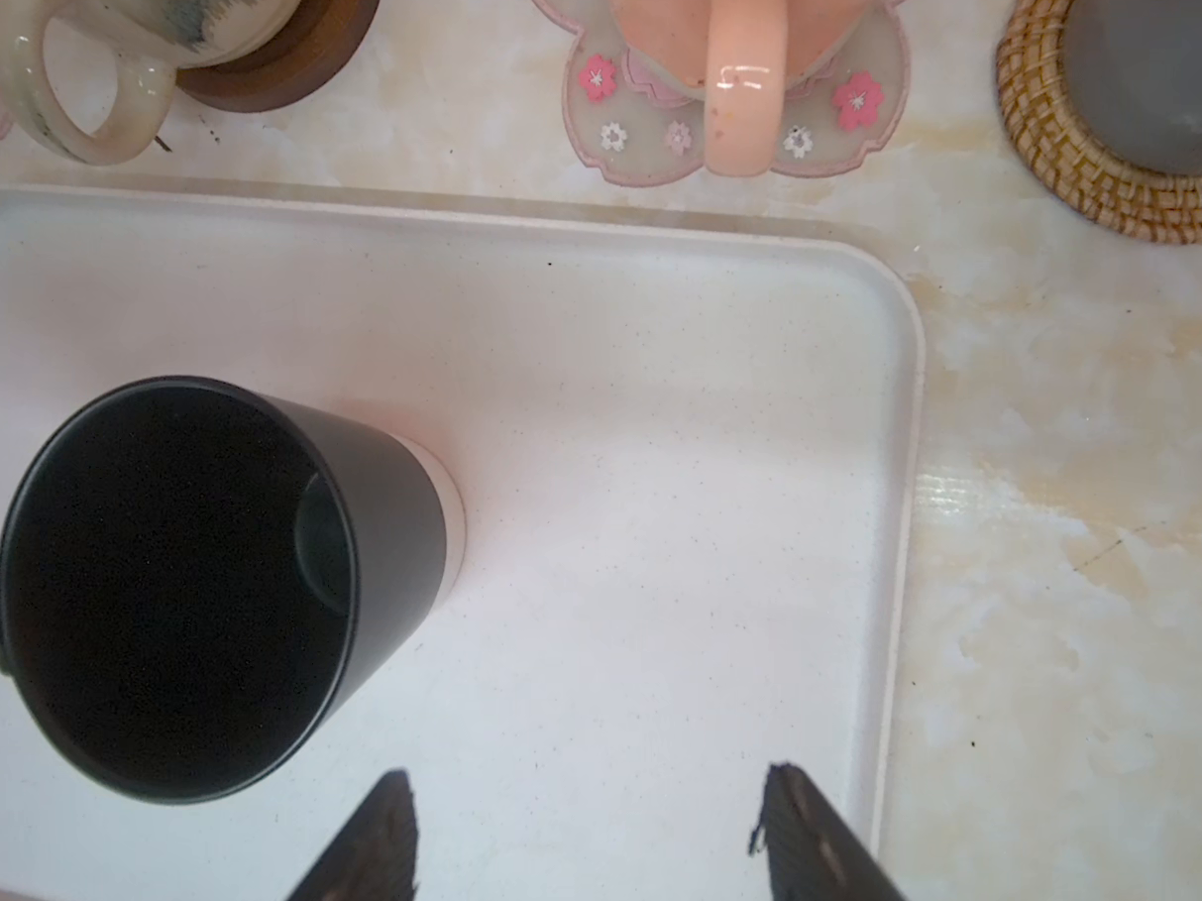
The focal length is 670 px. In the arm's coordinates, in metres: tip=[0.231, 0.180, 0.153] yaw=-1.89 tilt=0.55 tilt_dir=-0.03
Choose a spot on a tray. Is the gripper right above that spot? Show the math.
Tray: at (661, 393)
Where the gripper would land: (647, 607)
Error right in the picture ≈ 0.005 m
Error up in the picture ≈ 0.070 m
Picture right, in the arm's axes = (cos(yaw), sin(yaw)) = (cos(-1.89), sin(-1.89)) = (-0.314, -0.949)
Picture up, in the arm's axes = (-sin(yaw), cos(yaw)) = (0.949, -0.314)
Move = error right × picture right + error up × picture up = 0.005 × (-0.314, -0.949) + 0.070 × (0.949, -0.314) = (0.065, -0.027) m
New position = tip + move = (0.231, 0.180) + (0.065, -0.027) = (0.296, 0.153) m
Length of the move = √(0.065² + (-0.027)²) = 0.070 m
Lined up (within 0.02 m)? 0.070 ≥ 0.02, so no
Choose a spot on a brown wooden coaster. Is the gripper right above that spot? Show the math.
Brown wooden coaster: at (304, 54)
Where the gripper would land: (647, 607)
Error right in the picture ≈ -0.126 m
Error up in the picture ≈ 0.189 m
Picture right, in the arm's axes = (cos(yaw), sin(yaw)) = (cos(-1.89), sin(-1.89)) = (-0.314, -0.949)
Picture up, in the arm's axes = (-sin(yaw), cos(yaw)) = (0.949, -0.314)
Move = error right × picture right + error up × picture up = -0.126 × (-0.314, -0.949) + 0.189 × (0.949, -0.314) = (0.219, 0.060) m
New position = tip + move = (0.231, 0.180) + (0.219, 0.060) = (0.450, 0.240) m
Length of the move = √(0.219² + 0.060²) = 0.227 m
Lined up (within 0.02 m)? 0.227 ≥ 0.02, so no
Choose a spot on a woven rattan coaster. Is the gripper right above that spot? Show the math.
Woven rattan coaster: at (1144, 202)
Where the gripper would land: (647, 607)
Error right in the picture ≈ 0.157 m
Error up in the picture ≈ 0.124 m
Picture right, in the arm's axes = (cos(yaw), sin(yaw)) = (cos(-1.89), sin(-1.89)) = (-0.314, -0.949)
Picture up, in the arm's axes = (-sin(yaw), cos(yaw)) = (0.949, -0.314)
Move = error right × picture right + error up × picture up = 0.157 × (-0.314, -0.949) + 0.124 × (0.949, -0.314) = (0.068, -0.188) m
New position = tip + move = (0.231, 0.180) + (0.068, -0.188) = (0.299, -0.008) m
Length of the move = √(0.068² + (-0.188)²) = 0.200 m
Lined up (within 0.02 m)? 0.200 ≥ 0.02, so no
